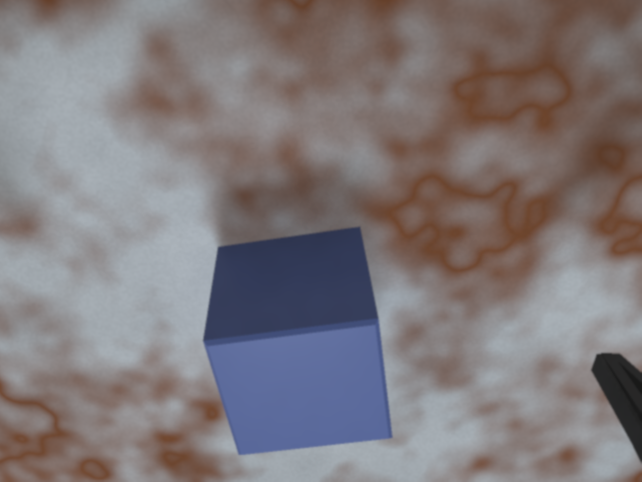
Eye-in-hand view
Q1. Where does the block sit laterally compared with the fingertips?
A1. right 1mm

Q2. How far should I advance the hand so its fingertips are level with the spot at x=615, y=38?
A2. approximately 31mm

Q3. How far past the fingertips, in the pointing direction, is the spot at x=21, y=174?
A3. approximately 29mm

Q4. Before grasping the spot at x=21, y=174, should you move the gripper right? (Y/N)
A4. N

